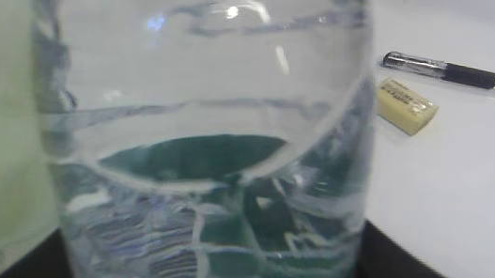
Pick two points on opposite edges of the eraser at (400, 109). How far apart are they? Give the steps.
Actual size ≈ 2.3 cm
Opposite edges: (391, 123), (413, 91)
Apparent size = sqrt((413 - 391)^2 + (123 - 91)^2) = 39 px
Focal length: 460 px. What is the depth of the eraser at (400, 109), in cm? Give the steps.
Distance from the camera = focal length * actual size / apparent size = 460 * 2.3 / 39 = 27.1 cm
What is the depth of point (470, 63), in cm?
31.7
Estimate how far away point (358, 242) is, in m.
0.086
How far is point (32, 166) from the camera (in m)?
0.217
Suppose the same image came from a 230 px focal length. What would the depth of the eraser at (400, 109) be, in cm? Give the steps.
Distance from the camera = focal length * actual size / apparent size = 230 * 2.3 / 39 = 13.6 cm
